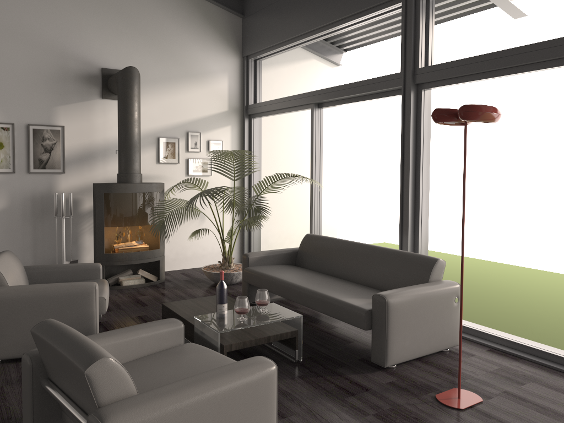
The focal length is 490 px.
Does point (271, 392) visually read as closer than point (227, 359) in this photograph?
Yes

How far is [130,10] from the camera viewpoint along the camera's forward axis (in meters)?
6.32

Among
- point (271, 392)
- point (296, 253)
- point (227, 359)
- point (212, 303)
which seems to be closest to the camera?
point (271, 392)

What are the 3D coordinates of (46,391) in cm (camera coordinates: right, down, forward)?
(-111, 94, 230)

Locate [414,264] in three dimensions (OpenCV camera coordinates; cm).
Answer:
(109, 59, 402)

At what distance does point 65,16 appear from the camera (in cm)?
590

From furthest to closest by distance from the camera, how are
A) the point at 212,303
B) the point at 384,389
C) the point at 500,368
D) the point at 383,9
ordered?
1. the point at 383,9
2. the point at 212,303
3. the point at 500,368
4. the point at 384,389

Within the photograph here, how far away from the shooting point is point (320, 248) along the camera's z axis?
5.03 m

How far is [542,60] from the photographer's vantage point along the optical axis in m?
3.55

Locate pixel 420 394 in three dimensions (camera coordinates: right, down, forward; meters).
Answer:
(0.87, 1.28, 3.08)

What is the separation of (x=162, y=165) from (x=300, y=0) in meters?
2.79

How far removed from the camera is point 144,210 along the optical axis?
580cm

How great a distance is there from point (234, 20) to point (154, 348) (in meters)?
5.60

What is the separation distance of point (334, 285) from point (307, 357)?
76 cm

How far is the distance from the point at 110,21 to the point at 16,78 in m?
1.35

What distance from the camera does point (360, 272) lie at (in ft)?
14.7

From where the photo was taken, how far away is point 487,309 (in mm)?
4994

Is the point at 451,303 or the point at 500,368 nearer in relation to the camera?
the point at 500,368

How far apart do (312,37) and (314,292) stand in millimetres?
3331

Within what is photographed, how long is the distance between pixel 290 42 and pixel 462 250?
4.10 meters

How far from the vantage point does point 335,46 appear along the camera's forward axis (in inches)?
318

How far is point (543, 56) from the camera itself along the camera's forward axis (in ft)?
11.6

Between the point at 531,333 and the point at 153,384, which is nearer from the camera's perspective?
the point at 153,384
